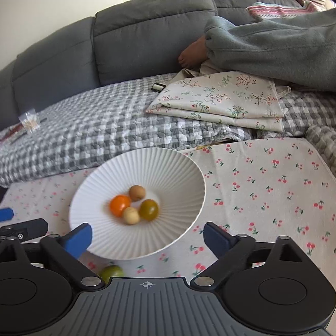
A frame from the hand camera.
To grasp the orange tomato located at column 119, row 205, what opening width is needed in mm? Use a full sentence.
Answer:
The real-world width of the orange tomato located at column 119, row 205 is close to 37 millimeters.
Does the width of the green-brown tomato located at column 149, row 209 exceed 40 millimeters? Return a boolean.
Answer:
False
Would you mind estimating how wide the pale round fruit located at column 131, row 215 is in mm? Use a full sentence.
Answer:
The estimated width of the pale round fruit located at column 131, row 215 is 26 millimeters.
